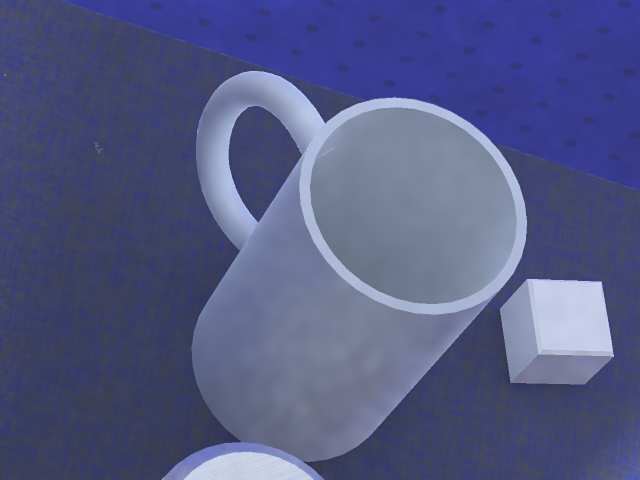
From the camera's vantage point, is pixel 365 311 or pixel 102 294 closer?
pixel 365 311

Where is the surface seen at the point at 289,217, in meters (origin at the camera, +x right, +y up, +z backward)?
(-0.008, 0.006, -0.654)

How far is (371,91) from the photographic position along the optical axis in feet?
4.664

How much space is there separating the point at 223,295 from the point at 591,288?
126 millimetres

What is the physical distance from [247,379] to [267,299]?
0.039 meters

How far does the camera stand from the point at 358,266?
0.750 meters

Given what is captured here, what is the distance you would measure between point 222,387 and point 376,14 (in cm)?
65.6

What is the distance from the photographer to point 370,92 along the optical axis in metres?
1.423

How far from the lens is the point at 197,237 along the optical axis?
760 millimetres

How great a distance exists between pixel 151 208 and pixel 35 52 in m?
0.063

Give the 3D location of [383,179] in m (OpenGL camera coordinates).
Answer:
(0.018, 0.018, -0.706)

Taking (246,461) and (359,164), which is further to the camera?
(359,164)

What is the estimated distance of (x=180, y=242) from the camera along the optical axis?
75.8 centimetres

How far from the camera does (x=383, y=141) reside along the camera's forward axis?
2.251 ft

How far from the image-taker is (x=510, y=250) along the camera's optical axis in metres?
0.662

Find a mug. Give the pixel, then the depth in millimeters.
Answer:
[389, 225], 725 millimeters

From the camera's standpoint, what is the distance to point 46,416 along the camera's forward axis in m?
0.718
